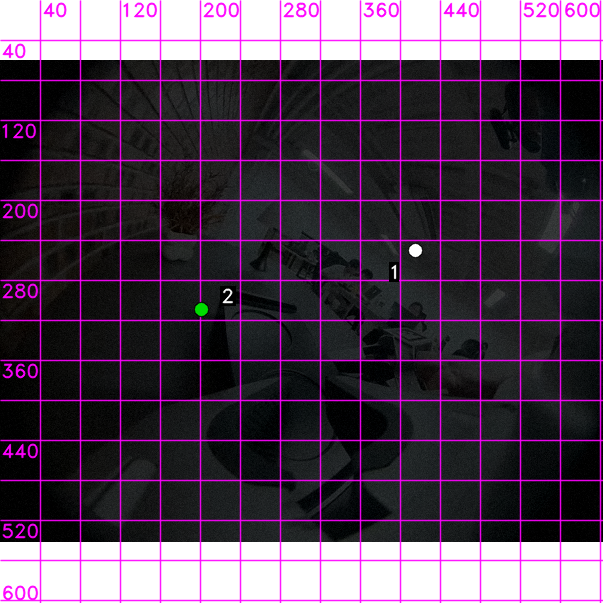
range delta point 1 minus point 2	334 cm.
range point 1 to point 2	513 cm.
